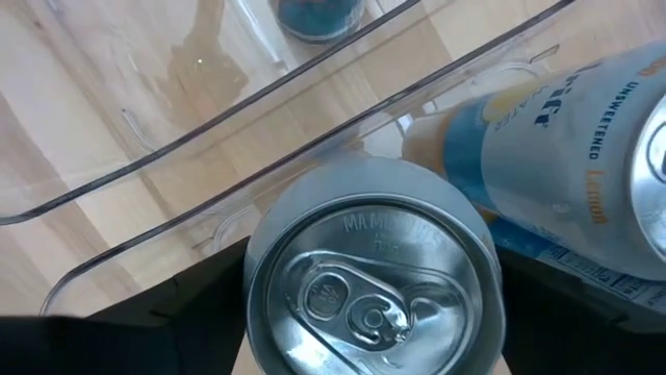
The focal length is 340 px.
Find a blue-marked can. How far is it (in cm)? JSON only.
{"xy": [552, 150], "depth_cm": 9.7}
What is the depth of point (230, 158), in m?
0.201
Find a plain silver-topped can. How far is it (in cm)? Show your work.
Position in the image: (373, 277)
Endpoints: (246, 264), (499, 266)
Apparent size = sqrt((499 - 246)**2 + (266 - 264)**2) = 253 px
Actual size ~ 5.9 cm
Depth = focal length * actual size / apparent size = 340 * 5.9 / 253 = 7.9 cm
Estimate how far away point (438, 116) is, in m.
0.196
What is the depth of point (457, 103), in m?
0.195
